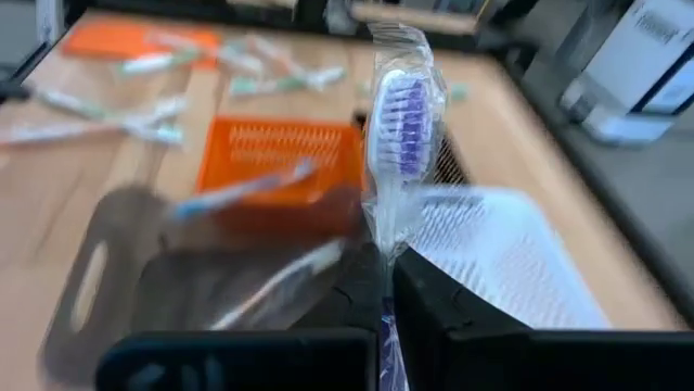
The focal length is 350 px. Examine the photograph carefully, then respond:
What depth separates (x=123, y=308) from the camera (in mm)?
269

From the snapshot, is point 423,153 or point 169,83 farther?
point 169,83

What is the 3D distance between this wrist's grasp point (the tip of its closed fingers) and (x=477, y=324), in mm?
51

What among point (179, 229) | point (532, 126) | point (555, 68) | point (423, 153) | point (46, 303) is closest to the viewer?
point (423, 153)

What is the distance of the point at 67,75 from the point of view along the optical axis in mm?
441

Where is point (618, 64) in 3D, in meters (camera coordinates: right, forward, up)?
(1.610, 2.065, 0.791)

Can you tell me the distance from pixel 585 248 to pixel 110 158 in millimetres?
535

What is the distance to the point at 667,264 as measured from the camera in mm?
380

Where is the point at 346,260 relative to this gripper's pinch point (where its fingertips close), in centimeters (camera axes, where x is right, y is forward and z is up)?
(-1.2, 21.4, -3.9)

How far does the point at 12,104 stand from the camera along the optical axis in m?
0.391

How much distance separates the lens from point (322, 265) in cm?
31.4

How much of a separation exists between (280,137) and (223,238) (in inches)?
4.92

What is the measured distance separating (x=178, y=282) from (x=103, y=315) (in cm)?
5.5

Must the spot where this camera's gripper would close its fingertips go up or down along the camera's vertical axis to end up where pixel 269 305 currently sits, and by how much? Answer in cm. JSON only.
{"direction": "down", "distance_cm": 6.9}

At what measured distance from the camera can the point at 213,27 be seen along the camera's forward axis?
23.02 inches

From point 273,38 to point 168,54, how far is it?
0.177 metres

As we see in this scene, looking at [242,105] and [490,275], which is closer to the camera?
[490,275]

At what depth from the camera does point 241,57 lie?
541 mm

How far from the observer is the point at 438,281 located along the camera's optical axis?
0.252 feet

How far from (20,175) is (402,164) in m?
0.407

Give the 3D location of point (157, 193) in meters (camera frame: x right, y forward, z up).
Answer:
(-0.190, 0.348, 0.004)

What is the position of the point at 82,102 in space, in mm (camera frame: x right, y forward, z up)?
(-312, 407, 111)

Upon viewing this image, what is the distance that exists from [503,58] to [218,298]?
26.12 inches

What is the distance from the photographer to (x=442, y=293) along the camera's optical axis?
7.1 cm

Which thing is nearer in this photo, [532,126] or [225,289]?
[225,289]

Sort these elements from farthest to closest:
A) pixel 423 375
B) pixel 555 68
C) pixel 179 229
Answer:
pixel 555 68 > pixel 179 229 > pixel 423 375

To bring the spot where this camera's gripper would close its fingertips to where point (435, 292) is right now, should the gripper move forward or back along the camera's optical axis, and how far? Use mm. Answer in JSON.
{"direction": "back", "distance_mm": 38}
